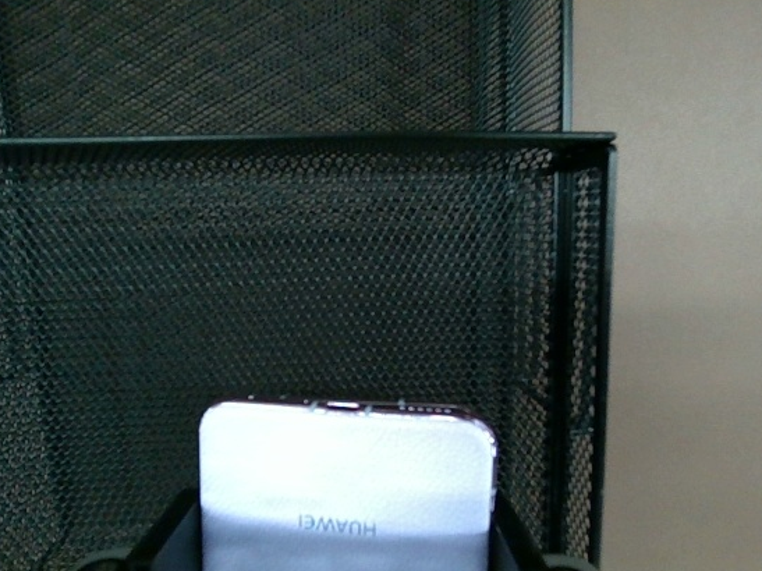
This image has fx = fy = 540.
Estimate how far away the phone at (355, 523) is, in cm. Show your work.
Actual span ≈ 7.4 cm
Opposite edges: (202, 523), (489, 523)
Span in the image = 489 − 202 = 287 px
Distance = focal length × actual span ÷ span in the image = 540 × 7.4 ÷ 287 = 13.9 cm
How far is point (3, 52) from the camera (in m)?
0.263
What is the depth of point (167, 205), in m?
0.281
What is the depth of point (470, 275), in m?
0.296
